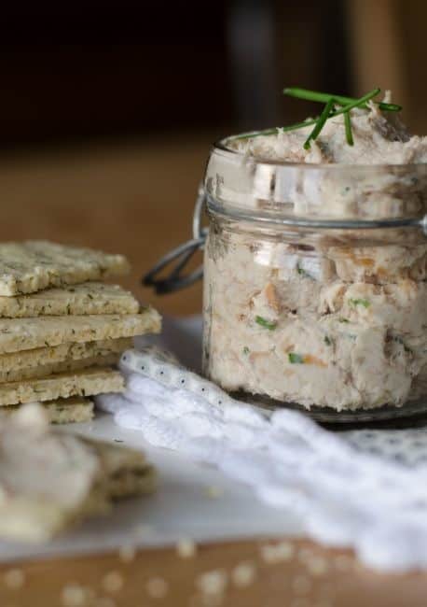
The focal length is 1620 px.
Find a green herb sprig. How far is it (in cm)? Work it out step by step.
Position in the image: (325, 113)
Endpoints: (230, 139), (400, 105)
Size in the image = √((400 − 230)² + (139 − 105)²) = 173 px
True size ≈ 4.5 cm
Depth = focal length × true size / size in the image = 1620 × 4.5 / 173 = 42.1 cm
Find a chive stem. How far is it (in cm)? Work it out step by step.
Position in the image: (310, 122)
Endpoints: (228, 139), (379, 91)
Size in the image = √((379 − 228)² + (139 − 91)²) = 158 px
True size ≈ 4.1 cm
Depth = focal length × true size / size in the image = 1620 × 4.1 / 158 = 42.0 cm
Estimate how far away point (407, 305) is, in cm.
40.7
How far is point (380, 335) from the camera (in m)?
0.406
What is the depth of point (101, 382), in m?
0.442
